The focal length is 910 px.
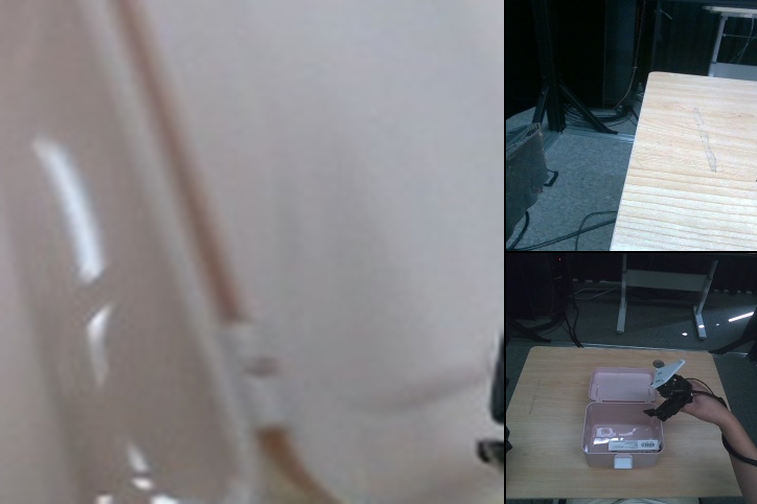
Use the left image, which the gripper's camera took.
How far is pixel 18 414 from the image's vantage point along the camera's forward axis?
27.5 cm

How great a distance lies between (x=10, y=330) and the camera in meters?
0.281

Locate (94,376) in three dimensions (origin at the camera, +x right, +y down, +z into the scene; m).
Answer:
(-0.049, 0.039, 0.279)

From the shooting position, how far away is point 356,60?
1.167 ft

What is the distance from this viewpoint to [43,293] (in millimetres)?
285

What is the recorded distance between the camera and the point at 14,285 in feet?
0.936

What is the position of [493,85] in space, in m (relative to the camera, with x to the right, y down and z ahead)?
(0.090, -0.065, 0.374)

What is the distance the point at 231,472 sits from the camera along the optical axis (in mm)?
168

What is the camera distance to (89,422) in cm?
27.9

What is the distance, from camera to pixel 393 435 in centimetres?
28.8

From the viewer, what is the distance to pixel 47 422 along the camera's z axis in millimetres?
277
